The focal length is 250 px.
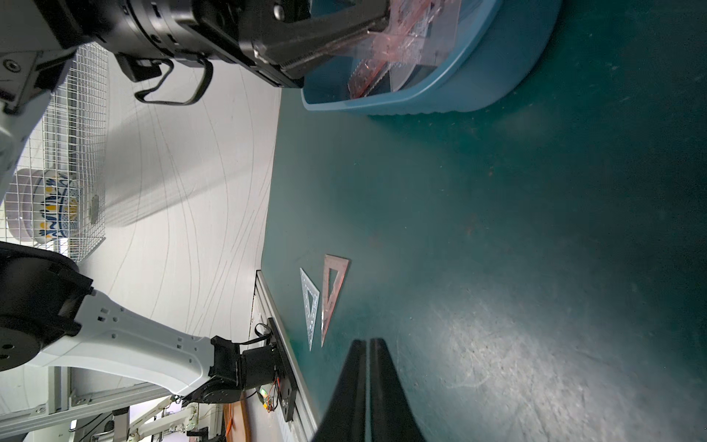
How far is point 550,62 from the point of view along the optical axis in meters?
0.140

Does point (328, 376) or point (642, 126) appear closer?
point (642, 126)

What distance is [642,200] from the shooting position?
107 mm

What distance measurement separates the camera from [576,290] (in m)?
0.122

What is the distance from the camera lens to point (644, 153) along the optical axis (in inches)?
4.22

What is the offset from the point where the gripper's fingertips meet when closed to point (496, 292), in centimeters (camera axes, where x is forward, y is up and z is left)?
(5.8, 0.7, -8.4)

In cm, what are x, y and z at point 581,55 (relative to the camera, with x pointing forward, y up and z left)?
(12.8, 7.8, -11.6)

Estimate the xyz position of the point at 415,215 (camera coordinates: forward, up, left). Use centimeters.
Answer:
(21.4, 0.1, -4.9)

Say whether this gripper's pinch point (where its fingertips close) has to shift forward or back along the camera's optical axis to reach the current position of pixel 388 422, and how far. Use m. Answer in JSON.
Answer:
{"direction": "back", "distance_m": 0.036}

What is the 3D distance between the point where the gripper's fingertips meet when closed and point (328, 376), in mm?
259

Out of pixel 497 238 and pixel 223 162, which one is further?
pixel 223 162

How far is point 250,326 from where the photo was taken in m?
0.755

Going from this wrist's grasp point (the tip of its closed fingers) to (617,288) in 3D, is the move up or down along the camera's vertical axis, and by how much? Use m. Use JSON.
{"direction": "up", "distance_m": 0.021}

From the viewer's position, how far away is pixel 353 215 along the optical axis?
0.295m

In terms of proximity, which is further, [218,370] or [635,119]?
[218,370]

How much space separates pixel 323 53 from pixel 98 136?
0.612 m

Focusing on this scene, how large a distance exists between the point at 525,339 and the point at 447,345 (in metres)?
0.054

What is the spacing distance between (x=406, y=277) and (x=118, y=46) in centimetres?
26.2

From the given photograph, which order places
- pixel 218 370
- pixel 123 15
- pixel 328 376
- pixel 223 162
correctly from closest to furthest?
pixel 123 15 < pixel 328 376 < pixel 218 370 < pixel 223 162

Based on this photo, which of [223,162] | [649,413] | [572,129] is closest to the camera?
[649,413]

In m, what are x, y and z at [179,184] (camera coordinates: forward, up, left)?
(0.592, 0.072, 0.428)

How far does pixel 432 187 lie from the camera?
20.2 centimetres

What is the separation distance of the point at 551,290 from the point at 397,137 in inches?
6.62

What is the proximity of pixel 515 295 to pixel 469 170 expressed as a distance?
8.1cm

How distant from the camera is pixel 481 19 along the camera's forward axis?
105 mm

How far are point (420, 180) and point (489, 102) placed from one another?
0.243 feet

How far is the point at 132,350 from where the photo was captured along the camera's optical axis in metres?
0.311
